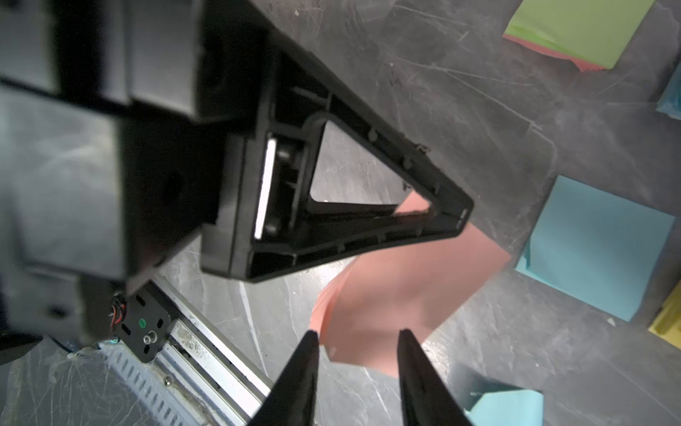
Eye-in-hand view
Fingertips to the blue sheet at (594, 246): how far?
Around 20.1 centimeters.
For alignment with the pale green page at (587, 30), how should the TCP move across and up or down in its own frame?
Right: 16.7 centimeters, up: 11.8 centimeters.
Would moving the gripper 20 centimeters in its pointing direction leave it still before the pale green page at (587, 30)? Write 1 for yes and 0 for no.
0
